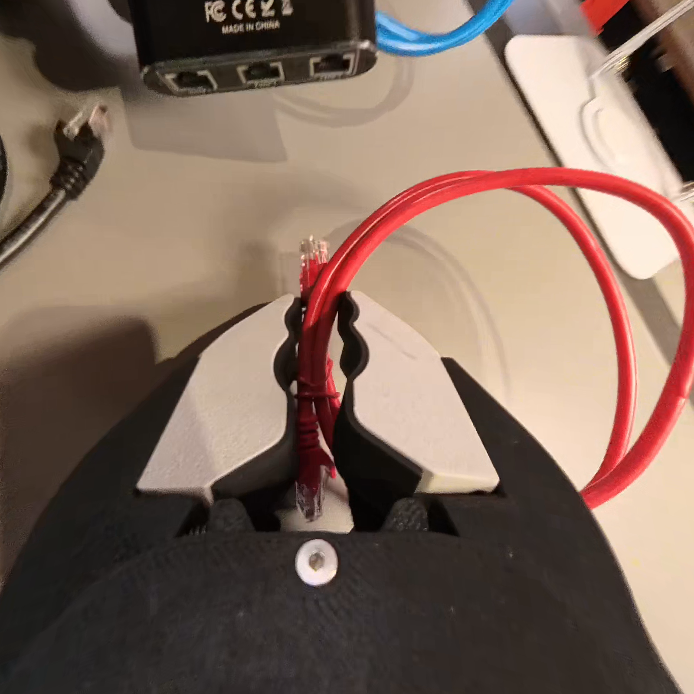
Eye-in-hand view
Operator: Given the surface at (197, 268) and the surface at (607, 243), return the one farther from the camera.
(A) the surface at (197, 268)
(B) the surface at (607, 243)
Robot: (B) the surface at (607, 243)
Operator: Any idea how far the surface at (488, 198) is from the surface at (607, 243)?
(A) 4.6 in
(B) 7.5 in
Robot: (A) 4.6 in
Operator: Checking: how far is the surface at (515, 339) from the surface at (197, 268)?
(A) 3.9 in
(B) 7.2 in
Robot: (B) 7.2 in
